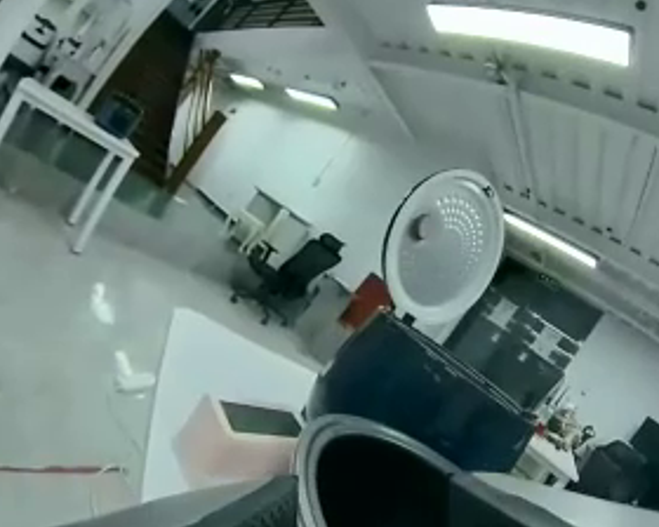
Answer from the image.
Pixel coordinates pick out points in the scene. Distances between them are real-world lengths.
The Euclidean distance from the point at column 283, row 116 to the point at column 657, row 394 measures 6.78 m.
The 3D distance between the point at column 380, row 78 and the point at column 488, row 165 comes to 1.56 m.
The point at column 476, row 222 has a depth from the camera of 0.59 m.
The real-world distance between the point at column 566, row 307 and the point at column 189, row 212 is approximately 5.20 m.
